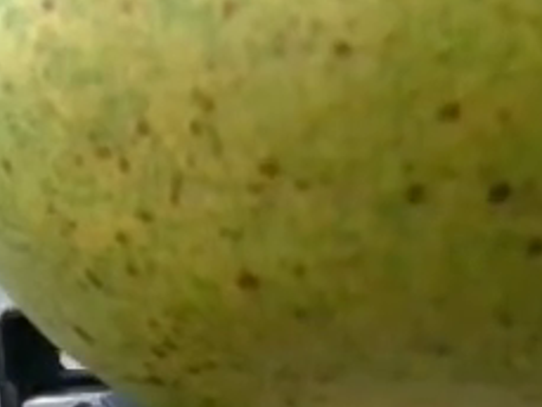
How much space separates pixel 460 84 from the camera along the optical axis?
0.046 metres

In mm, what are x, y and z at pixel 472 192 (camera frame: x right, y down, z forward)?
(13, -1, 48)

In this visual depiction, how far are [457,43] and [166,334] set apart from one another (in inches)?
1.24

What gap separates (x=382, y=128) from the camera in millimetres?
48

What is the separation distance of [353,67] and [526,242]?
0.64 inches

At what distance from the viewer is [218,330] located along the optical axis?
5.8 cm

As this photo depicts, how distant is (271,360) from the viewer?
0.195 feet

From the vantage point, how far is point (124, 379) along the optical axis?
0.068 metres

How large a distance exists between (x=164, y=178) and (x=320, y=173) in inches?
0.44

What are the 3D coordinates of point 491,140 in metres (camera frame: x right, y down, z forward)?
(0.014, -0.004, 0.047)

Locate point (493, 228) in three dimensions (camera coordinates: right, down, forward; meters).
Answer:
(0.015, 0.002, 0.049)

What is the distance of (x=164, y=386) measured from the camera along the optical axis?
0.215ft

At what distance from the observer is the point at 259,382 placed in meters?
0.062

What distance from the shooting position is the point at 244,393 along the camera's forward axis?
0.063 metres

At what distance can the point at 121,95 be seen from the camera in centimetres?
5.3

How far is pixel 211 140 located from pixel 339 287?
0.044 feet
